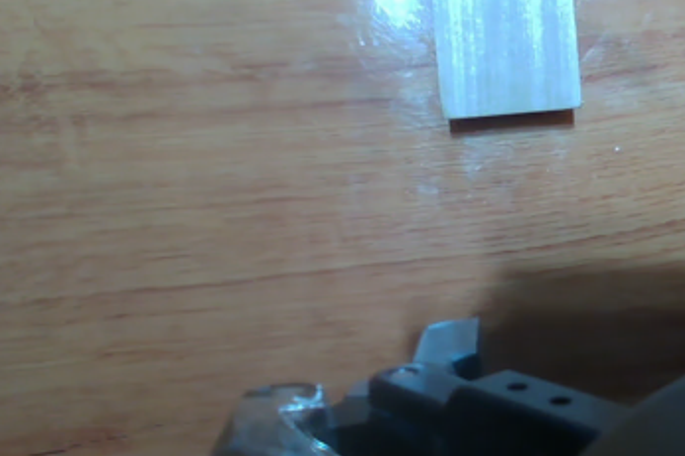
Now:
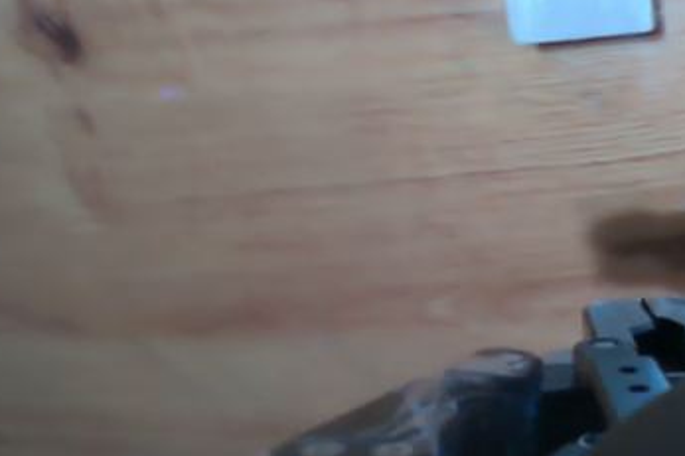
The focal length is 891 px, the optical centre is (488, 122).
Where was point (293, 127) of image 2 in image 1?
[178, 217]
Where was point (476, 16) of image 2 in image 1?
[388, 102]
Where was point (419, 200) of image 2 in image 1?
[317, 296]
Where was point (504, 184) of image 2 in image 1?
[411, 276]
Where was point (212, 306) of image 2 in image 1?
[60, 430]
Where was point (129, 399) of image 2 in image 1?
out of view
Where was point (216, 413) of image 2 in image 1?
out of view
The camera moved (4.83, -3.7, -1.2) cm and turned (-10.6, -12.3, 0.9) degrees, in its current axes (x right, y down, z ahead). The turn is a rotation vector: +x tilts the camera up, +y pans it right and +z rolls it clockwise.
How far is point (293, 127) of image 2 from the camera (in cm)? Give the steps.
In image 1: (178, 217)
Lens distortion: small
With the camera's turn undone = (178, 217) rotated by (10.6, 12.3, -0.9) degrees = (382, 54)
Parallax in x = 382 - 293 = 89 px
Pixels from centre = 382 - 488 = -106 px
Depth = (focal length · move right - pixels from centre · move ahead) / parallax = (891 · 4.83 - (-106) · (-1.2)) / 89 = (4303.53 - 127.2) / 89 = 4176.33 / 89 = 46.9 cm
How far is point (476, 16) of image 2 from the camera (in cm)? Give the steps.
In image 1: (388, 102)
Lens distortion: small
With the camera's turn undone = (388, 102) rotated by (10.6, 12.3, -0.9) degrees = (579, -66)
Parallax in x = 579 - 476 = 103 px
Pixels from centre = 579 - 488 = 91 px
Depth = (focal length · move right - pixels from centre · move ahead) / parallax = (891 · 4.83 - 91 · (-1.2)) / 103 = (4303.53 - (-109.2)) / 103 = 4412.73 / 103 = 42.8 cm
